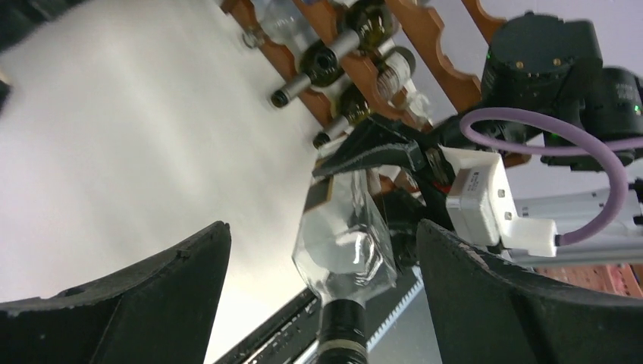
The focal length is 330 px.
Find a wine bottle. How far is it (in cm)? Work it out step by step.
Pixel: (367, 26)
Edges: (340, 21), (368, 52)
Span in the image = sqrt((368 - 340)^2 + (52 - 21)^2) = 42 px
True span ≈ 5.9 cm
Depth = focal length * true span / span in the image = 330 * 5.9 / 42 = 46.4 cm
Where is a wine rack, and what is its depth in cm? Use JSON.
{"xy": [421, 20], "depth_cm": 38.1}
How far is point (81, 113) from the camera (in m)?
0.37
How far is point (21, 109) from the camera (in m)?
0.34
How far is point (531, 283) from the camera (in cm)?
7.7
